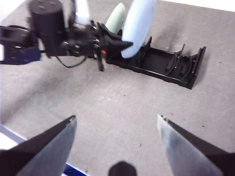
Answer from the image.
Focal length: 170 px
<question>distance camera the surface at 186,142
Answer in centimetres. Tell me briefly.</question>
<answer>About 9.2 centimetres.</answer>
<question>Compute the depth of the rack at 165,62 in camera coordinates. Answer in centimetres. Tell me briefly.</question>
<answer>It's roughly 58.8 centimetres from the lens.</answer>
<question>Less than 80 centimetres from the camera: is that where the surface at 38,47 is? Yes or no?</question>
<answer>yes</answer>
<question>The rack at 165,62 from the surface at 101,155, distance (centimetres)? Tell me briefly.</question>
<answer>It's about 37.2 centimetres.</answer>
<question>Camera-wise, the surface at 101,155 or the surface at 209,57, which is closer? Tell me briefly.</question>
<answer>The surface at 101,155 is nearer.</answer>
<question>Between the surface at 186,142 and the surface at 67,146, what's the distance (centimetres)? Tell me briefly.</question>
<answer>approx 7.4 centimetres</answer>
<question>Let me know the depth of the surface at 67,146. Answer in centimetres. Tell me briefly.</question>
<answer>Its depth is about 11.0 centimetres.</answer>
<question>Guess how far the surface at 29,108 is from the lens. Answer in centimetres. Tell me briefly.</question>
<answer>Roughly 56.5 centimetres from the viewpoint.</answer>
